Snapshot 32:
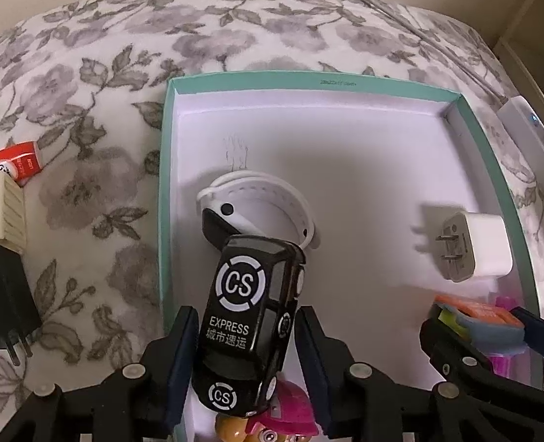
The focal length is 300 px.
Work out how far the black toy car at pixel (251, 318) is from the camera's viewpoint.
Approx. 0.096 meters
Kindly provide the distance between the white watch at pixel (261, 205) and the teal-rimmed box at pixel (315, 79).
Approx. 0.097 meters
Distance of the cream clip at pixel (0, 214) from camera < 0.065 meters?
No
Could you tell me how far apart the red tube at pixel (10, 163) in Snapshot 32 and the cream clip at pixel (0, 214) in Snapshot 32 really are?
Approx. 0.044 meters
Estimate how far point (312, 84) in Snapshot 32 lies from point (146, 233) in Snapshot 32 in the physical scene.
Approx. 0.146 meters
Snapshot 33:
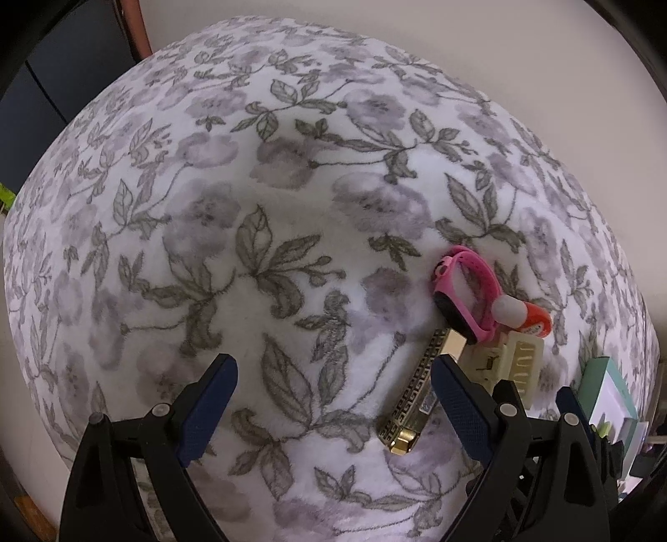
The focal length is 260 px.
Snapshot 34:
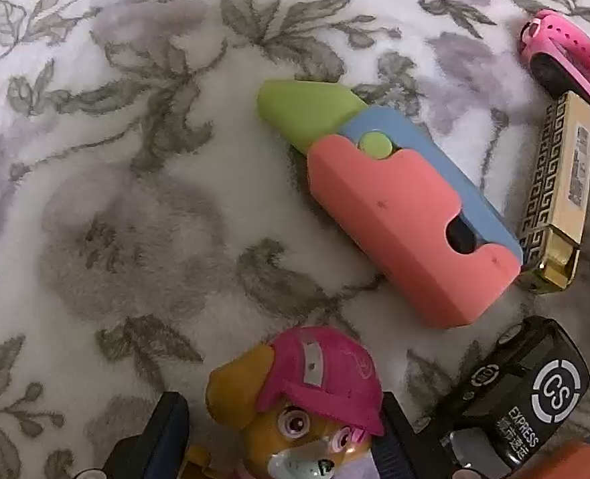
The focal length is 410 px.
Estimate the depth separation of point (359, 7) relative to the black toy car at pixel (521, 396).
Approx. 0.067 meters
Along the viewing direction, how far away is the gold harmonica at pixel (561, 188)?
Approx. 0.118 meters
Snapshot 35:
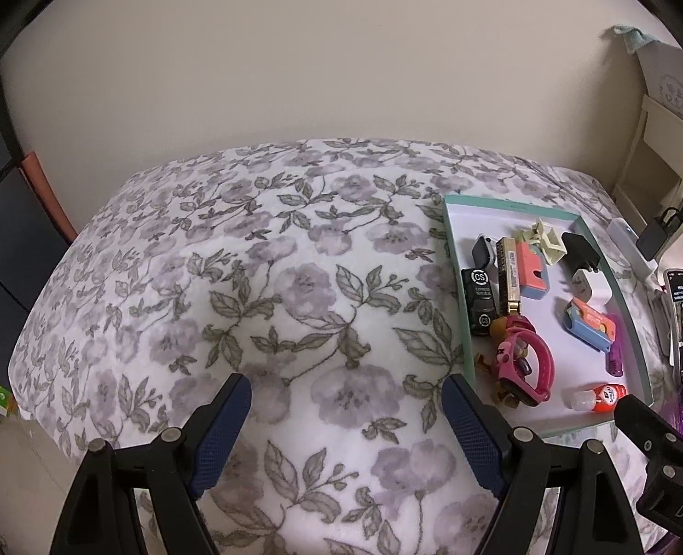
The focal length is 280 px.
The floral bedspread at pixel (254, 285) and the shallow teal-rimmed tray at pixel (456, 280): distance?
Approx. 0.222 meters
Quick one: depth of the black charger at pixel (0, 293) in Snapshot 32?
Approx. 0.112 meters
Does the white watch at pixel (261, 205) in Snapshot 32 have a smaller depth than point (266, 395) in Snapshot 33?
No
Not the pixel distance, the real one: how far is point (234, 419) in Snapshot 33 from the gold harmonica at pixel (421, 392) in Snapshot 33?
Approx. 0.115 meters
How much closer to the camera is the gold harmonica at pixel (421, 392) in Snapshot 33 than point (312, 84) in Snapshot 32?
0.064 meters
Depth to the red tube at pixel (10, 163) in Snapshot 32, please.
Approx. 0.146 meters
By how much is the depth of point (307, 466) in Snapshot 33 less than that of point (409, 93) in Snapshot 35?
0.335 meters
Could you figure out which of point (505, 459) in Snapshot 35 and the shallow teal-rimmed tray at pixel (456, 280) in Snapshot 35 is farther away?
The shallow teal-rimmed tray at pixel (456, 280) in Snapshot 35
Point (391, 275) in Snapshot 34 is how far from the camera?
Approx. 0.119 meters
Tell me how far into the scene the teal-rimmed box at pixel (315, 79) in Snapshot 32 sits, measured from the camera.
Approx. 0.191 meters
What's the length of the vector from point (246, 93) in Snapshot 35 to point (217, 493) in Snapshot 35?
Approx. 0.712 meters
